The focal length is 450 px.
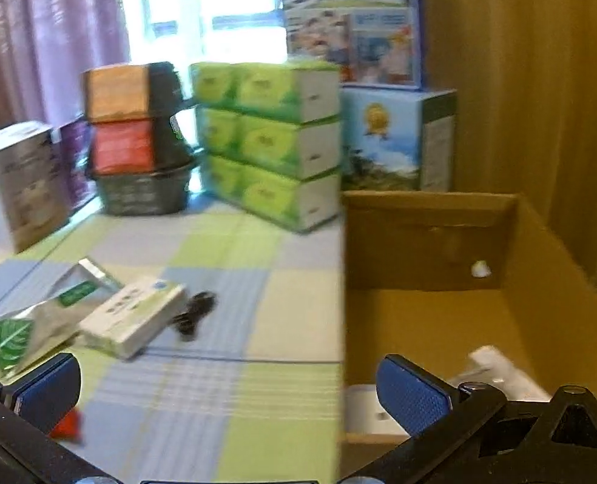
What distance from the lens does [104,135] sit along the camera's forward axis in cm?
69.4

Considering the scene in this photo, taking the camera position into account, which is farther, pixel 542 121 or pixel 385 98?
pixel 542 121

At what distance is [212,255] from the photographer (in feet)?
2.14

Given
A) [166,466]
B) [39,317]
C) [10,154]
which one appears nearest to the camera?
[166,466]

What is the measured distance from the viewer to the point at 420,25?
606 millimetres

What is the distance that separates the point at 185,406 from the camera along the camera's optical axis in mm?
402

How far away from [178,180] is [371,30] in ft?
1.31

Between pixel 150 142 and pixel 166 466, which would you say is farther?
pixel 150 142

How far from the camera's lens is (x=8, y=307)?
0.53 m

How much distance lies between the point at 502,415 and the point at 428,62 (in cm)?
76.9

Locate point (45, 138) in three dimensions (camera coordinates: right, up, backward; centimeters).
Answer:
(-41.4, 17.6, -65.8)

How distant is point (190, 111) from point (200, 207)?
7.06 inches

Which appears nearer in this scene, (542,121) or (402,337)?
(402,337)

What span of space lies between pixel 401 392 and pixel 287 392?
323mm

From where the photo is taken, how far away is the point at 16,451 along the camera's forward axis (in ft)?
0.18

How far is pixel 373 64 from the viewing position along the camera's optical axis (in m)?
0.66

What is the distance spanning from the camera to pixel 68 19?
142.4 centimetres

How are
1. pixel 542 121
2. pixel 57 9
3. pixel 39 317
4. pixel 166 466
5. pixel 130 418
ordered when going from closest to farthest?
pixel 166 466, pixel 130 418, pixel 39 317, pixel 542 121, pixel 57 9

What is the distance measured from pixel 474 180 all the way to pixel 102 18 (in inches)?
54.53

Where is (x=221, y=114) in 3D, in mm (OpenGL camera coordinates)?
(-123, 211, -725)

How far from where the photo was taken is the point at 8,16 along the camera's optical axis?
135.4 cm

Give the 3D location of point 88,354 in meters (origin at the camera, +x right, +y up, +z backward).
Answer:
(-0.232, -0.128, -0.462)

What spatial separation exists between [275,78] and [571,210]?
27.59 inches
